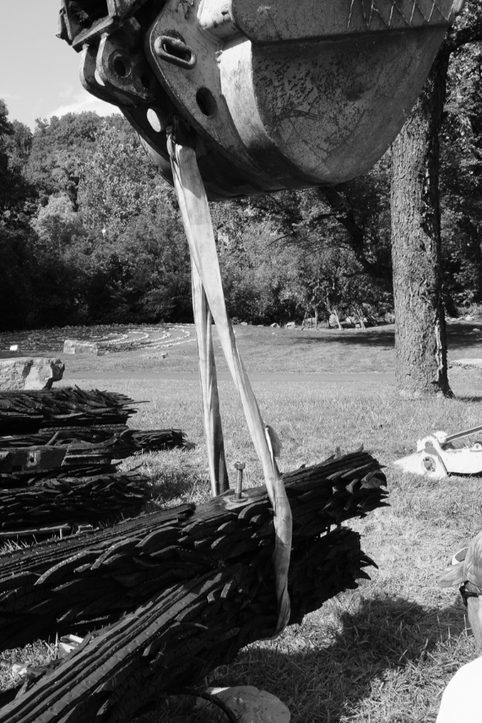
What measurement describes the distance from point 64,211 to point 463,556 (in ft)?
171

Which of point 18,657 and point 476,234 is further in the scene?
point 476,234

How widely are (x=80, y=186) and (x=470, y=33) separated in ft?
146

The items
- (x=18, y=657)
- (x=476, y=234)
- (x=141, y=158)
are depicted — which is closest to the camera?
(x=18, y=657)

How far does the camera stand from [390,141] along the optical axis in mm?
2189

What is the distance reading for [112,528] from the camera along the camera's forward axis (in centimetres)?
217

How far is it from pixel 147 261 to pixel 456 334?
51.8 feet

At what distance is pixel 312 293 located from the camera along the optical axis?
28.8m

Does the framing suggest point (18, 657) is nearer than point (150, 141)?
No

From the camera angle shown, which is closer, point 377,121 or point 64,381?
point 377,121

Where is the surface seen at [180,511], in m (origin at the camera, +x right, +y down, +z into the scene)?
(-0.20, 0.50, 2.19)

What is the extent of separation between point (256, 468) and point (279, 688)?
110 inches

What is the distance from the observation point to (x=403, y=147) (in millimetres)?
8961

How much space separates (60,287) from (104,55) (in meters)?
31.8

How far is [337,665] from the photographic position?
2.55m

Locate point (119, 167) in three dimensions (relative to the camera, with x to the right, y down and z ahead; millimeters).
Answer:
(-6991, -11204, 38062)

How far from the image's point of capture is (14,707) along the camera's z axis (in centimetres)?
161

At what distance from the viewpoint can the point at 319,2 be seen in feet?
5.98

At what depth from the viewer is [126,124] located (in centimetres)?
4488

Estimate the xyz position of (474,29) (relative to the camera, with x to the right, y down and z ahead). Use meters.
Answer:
(3.57, -5.07, 10.10)

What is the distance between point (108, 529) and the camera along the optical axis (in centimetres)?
217

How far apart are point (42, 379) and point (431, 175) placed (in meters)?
5.92

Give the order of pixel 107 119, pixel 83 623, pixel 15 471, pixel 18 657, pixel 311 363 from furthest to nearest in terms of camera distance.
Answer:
pixel 107 119 → pixel 311 363 → pixel 15 471 → pixel 18 657 → pixel 83 623
